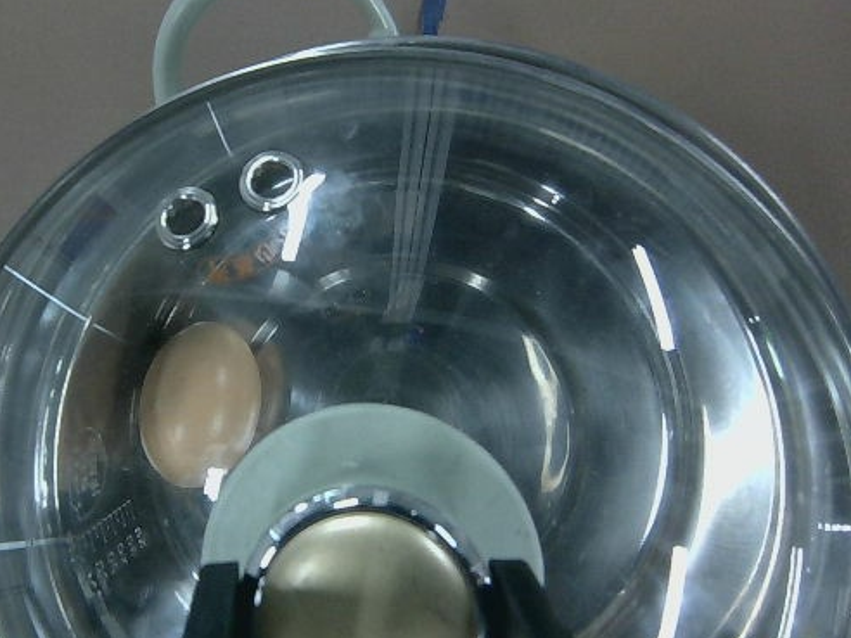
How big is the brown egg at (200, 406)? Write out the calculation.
Actual size ~ 5.4 cm
Opposite edges: (200, 324), (200, 484)
Size in the image = 484 - 324 = 160 px
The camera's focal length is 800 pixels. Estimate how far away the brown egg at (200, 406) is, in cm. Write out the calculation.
Depth = focal length * actual size / size in the image = 800 * 5.4 / 160 = 27.0 cm
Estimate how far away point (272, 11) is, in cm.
34.2
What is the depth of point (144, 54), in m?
0.350
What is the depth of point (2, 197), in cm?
35.9
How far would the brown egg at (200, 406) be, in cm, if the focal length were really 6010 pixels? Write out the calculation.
Depth = focal length * actual size / size in the image = 6010 * 5.4 / 160 = 202.8 cm
